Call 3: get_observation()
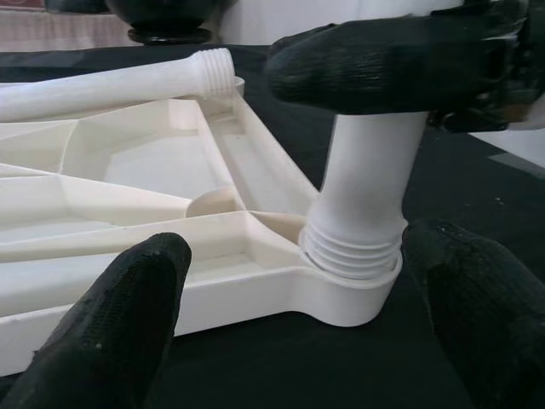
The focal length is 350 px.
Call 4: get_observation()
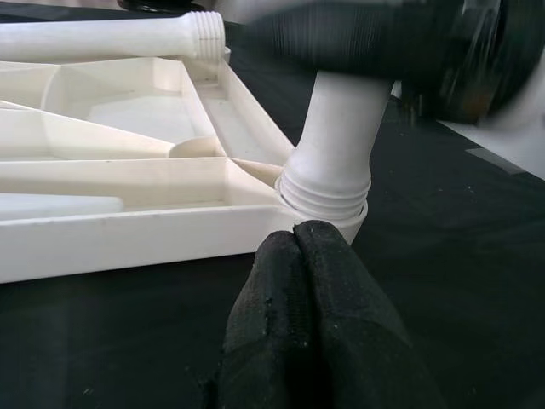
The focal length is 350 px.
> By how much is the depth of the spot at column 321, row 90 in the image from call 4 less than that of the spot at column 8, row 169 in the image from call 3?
7.4 cm
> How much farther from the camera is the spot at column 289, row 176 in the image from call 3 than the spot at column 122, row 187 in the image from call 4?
5.3 cm
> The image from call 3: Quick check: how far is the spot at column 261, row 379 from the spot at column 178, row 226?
8.4 cm
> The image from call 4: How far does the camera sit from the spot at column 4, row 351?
14.0 cm
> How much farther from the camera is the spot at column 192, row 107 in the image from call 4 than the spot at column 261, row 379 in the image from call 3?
17.0 cm
